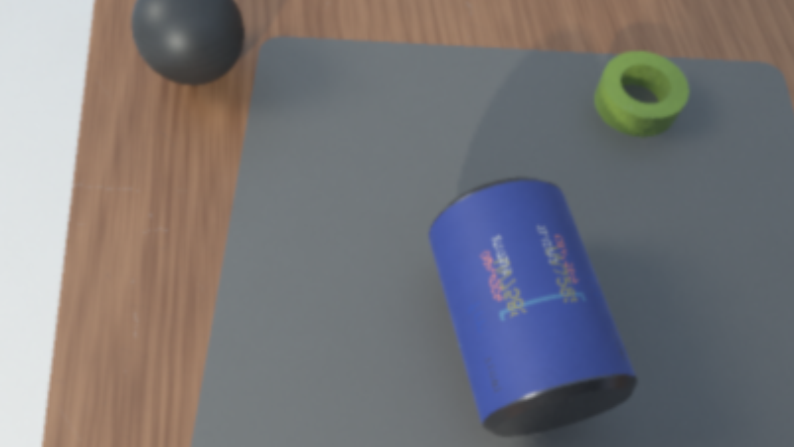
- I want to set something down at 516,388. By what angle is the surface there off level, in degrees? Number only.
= 42
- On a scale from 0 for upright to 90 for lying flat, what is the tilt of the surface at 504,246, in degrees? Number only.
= 72
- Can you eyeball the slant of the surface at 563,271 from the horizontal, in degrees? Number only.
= 18
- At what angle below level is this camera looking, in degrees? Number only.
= 60
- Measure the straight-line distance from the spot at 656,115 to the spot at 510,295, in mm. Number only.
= 189
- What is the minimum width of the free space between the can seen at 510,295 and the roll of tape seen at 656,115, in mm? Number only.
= 97
